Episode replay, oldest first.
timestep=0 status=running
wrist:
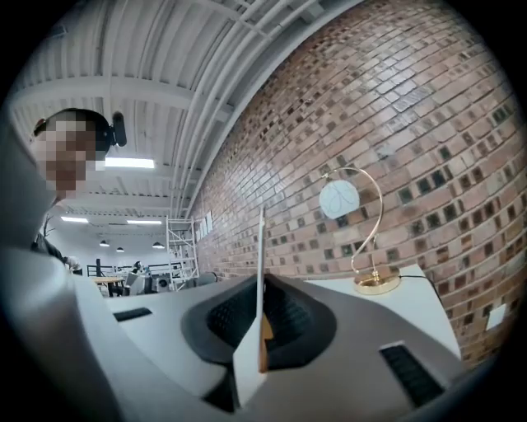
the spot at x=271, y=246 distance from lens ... 78 centimeters
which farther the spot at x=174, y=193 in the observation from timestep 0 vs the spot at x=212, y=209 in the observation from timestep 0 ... the spot at x=174, y=193 in the observation from timestep 0
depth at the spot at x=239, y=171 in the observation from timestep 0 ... 112 centimeters
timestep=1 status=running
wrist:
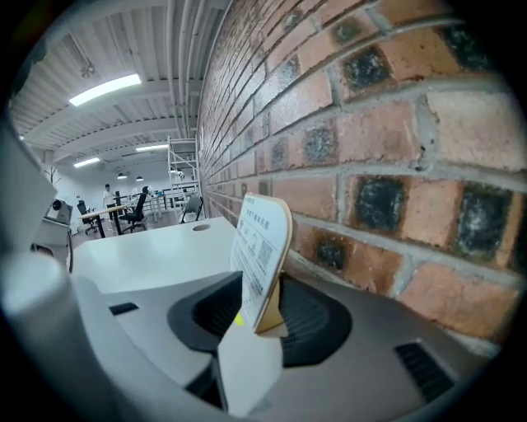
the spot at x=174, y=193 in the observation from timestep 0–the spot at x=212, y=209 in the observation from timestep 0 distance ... 163 centimeters
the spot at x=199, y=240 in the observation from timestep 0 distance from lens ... 222 centimeters
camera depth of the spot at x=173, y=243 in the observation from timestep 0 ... 230 centimeters
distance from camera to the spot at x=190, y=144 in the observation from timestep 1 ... 229 centimeters
